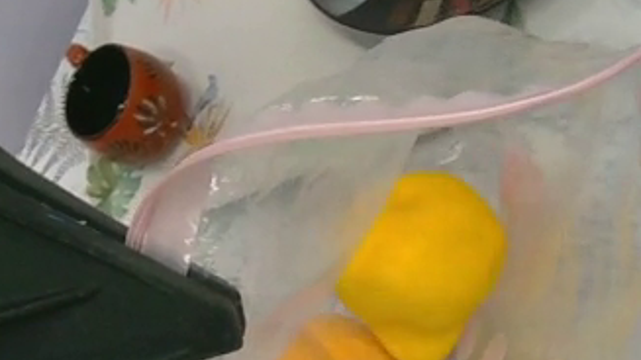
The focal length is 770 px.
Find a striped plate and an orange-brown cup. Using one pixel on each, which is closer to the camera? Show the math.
Striped plate: pixel (363, 0), depth ~ 47.8 cm
Orange-brown cup: pixel (124, 100), depth ~ 57.1 cm
Depths: 47.8 < 57.1
Closer: striped plate
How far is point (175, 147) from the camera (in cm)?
57.0
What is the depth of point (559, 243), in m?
0.389
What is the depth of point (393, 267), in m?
0.328
